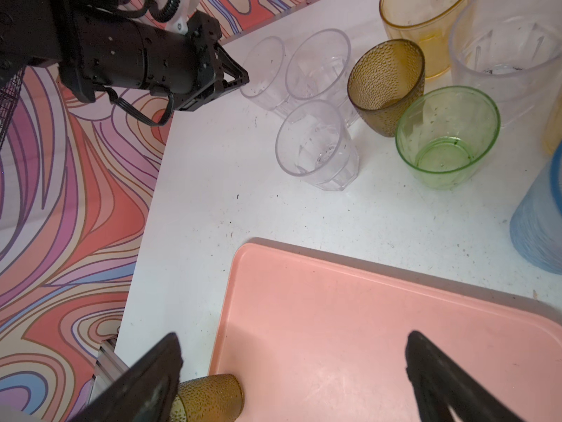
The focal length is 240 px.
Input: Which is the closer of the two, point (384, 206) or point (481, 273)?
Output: Point (481, 273).
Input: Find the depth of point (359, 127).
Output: Approx. 32.0 centimetres.
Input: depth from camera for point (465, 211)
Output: Approx. 23.4 centimetres.
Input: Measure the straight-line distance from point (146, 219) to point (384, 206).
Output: Approx. 61.6 centimetres.
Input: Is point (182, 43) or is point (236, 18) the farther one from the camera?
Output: Point (236, 18).
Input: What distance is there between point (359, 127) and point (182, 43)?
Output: Approx. 23.1 centimetres.
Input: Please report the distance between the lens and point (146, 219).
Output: Approx. 65.6 centimetres.
